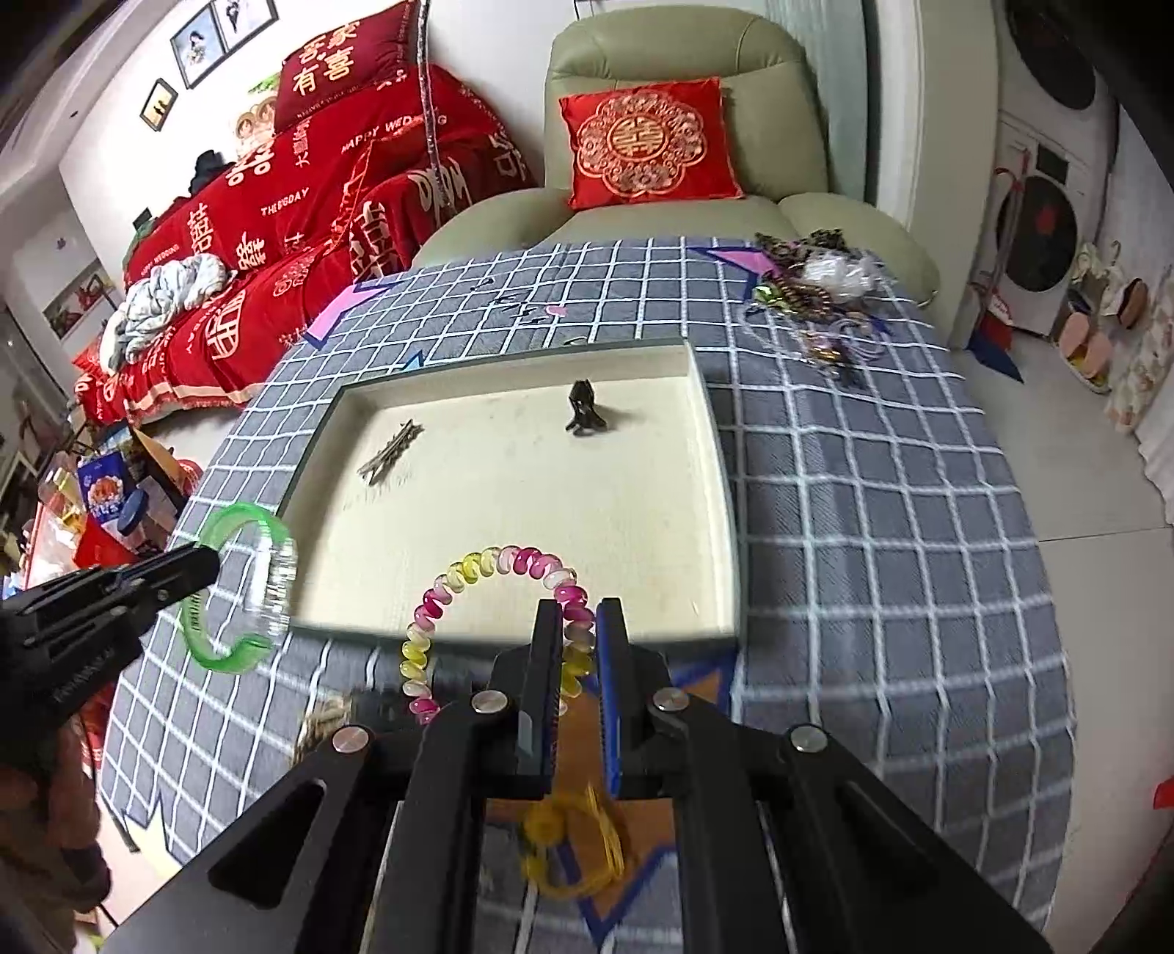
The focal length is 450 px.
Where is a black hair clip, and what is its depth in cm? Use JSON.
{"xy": [588, 422], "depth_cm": 30.1}
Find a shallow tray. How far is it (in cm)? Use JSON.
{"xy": [633, 501], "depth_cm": 26.5}
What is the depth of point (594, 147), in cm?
82.6
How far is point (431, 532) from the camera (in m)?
0.276
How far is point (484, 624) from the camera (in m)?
0.235
